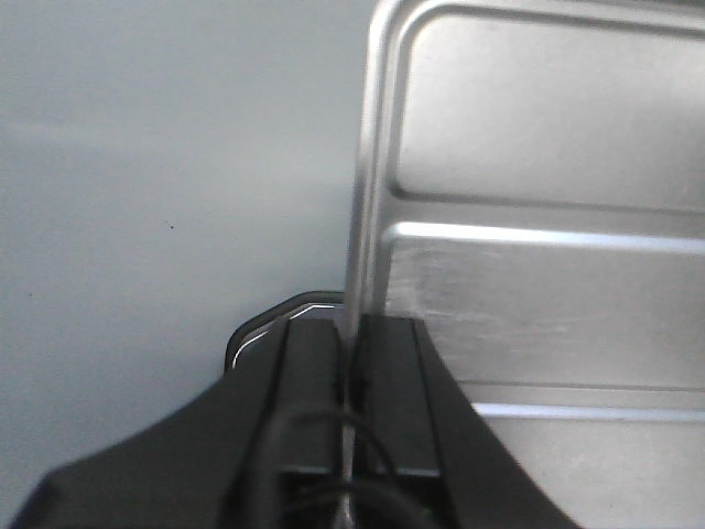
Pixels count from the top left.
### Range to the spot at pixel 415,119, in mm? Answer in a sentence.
Along the camera's viewing axis, the spot at pixel 415,119 is 113 millimetres out.

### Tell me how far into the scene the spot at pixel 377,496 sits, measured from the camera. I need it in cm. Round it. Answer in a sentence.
The range from the camera to the spot at pixel 377,496 is 7 centimetres.

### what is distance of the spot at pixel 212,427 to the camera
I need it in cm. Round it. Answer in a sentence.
Along the camera's viewing axis, the spot at pixel 212,427 is 7 centimetres out.

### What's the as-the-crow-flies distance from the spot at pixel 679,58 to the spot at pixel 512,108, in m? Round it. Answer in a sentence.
The actual distance between the spot at pixel 679,58 and the spot at pixel 512,108 is close to 0.04 metres.

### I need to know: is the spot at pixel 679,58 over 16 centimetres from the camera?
No

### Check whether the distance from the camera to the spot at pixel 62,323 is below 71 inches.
Yes

